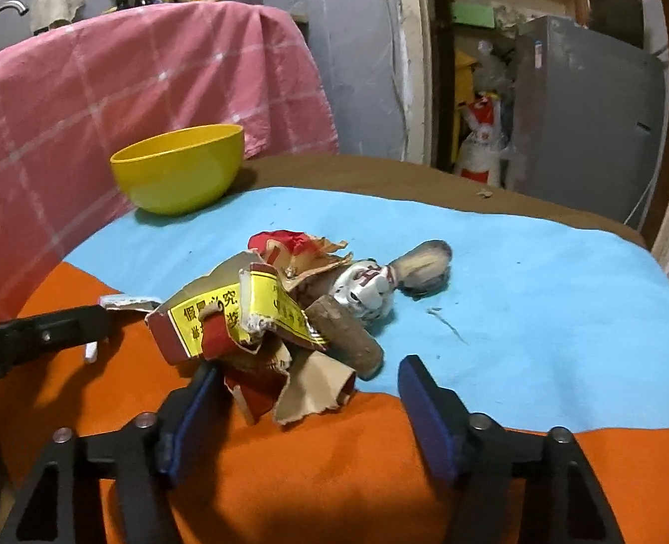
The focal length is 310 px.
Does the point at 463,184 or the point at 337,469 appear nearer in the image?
the point at 337,469

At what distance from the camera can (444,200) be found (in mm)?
218

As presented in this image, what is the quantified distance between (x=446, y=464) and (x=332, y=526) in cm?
4.1

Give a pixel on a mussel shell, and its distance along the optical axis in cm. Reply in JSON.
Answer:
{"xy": [426, 258], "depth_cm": 16.4}

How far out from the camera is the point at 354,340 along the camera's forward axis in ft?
0.401

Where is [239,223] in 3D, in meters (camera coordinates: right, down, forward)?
(-0.074, -0.039, 0.230)

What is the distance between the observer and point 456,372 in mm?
123

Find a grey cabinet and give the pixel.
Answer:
(581, 111)

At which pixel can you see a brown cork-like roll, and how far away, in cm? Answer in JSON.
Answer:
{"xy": [346, 340], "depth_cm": 12.2}

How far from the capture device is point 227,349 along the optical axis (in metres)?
0.093

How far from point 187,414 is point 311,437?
4.6 centimetres

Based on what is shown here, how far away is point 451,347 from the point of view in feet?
0.444

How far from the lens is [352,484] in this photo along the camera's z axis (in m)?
0.082

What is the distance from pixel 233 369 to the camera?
0.337 feet

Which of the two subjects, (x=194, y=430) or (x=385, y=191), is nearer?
(x=194, y=430)

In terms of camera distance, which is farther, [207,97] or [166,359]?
[207,97]

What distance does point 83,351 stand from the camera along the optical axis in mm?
130

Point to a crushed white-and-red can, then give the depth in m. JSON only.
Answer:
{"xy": [364, 286], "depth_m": 0.132}

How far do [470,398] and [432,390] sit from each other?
0.037 meters

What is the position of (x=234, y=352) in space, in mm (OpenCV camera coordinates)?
(-33, 27, 96)

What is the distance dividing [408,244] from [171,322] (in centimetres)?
14.6
